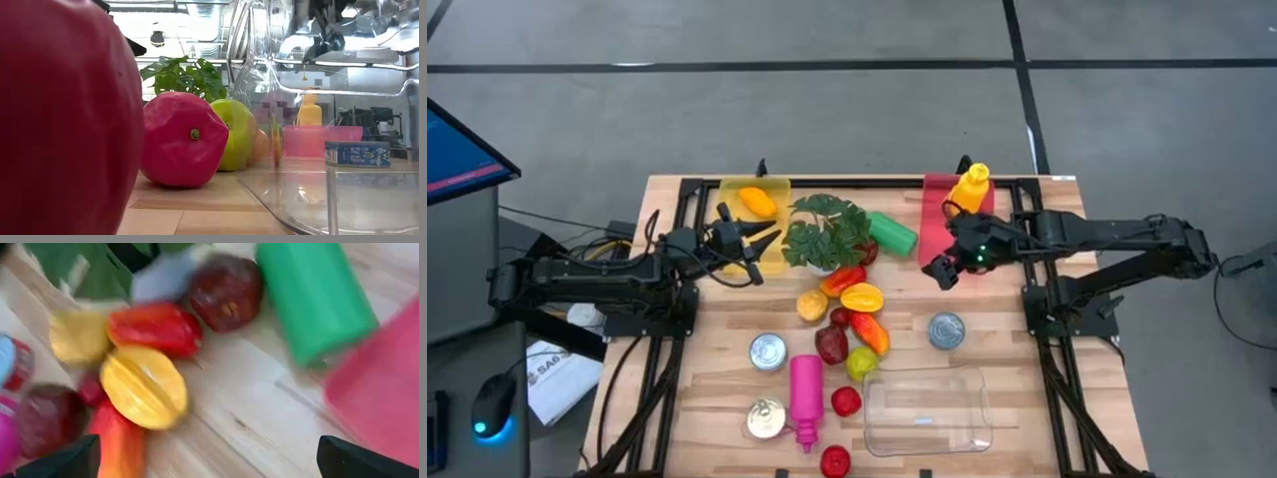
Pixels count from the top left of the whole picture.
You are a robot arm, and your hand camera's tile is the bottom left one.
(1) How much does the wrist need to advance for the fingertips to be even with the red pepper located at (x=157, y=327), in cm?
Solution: Roughly 23.6 cm
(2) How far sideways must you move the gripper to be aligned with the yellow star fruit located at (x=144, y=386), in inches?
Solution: 1.8 in left
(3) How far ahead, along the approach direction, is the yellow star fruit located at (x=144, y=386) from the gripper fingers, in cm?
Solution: Roughly 19.5 cm
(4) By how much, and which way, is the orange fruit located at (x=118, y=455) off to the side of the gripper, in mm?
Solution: 73 mm left
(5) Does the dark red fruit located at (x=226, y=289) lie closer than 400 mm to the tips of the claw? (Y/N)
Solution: Y
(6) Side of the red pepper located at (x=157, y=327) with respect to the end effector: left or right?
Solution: Left
